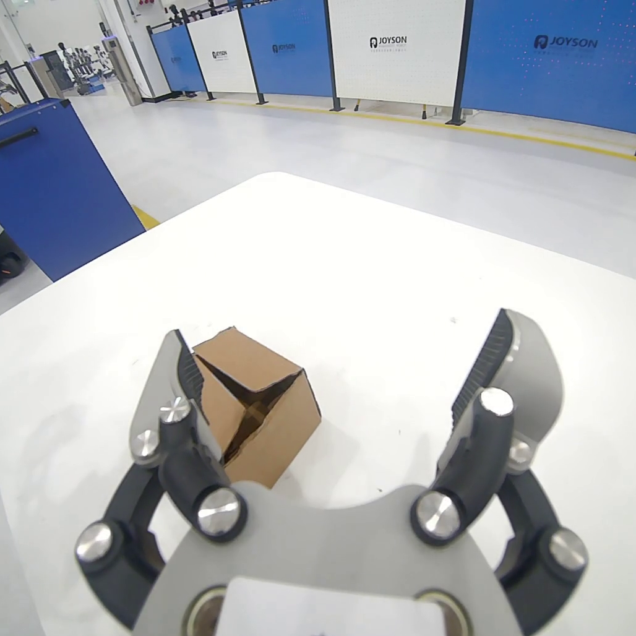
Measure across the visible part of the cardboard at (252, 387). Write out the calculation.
True size ≈ 11.8 cm
Edge pixels: (230, 328), (284, 470)
Size in pixels = √((284 - 230)² + (470 - 328)²) = 152 px
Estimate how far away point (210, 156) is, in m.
2.96
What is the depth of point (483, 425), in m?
0.07
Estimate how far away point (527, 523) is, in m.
0.07
